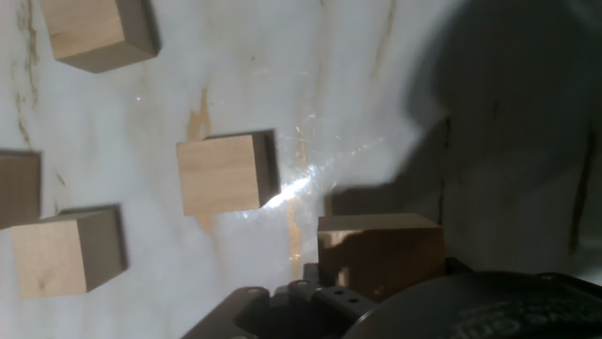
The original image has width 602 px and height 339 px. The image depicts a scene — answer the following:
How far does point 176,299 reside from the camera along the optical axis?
12.99 inches

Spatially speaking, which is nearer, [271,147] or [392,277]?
[392,277]

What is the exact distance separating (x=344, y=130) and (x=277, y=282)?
0.12m

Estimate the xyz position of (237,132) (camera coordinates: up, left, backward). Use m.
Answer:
(0.029, 0.052, -0.319)

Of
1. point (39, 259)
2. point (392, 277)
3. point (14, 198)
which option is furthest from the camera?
point (14, 198)

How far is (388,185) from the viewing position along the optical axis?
31.2 centimetres

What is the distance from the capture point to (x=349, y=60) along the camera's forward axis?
30.9cm

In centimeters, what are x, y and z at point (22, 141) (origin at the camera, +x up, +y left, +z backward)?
(2.3, 22.2, -33.3)

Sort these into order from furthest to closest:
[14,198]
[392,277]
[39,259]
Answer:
1. [14,198]
2. [39,259]
3. [392,277]

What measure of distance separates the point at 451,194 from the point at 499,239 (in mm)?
46

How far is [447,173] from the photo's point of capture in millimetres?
308

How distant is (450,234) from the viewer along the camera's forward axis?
31.0cm

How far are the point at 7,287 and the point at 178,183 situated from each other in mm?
166

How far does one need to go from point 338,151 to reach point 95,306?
0.740ft

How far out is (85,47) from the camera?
276 millimetres

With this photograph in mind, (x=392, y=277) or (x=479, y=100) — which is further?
(x=479, y=100)

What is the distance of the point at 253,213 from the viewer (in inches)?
12.65

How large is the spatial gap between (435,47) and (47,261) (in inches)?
11.93

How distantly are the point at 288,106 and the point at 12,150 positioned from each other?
0.22m

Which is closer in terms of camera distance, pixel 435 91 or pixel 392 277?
pixel 392 277

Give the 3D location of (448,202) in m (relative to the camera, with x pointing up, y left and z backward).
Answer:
(-0.023, -0.102, -0.309)

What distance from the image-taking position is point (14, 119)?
1.089 ft

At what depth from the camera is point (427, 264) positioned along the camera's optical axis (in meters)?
0.17
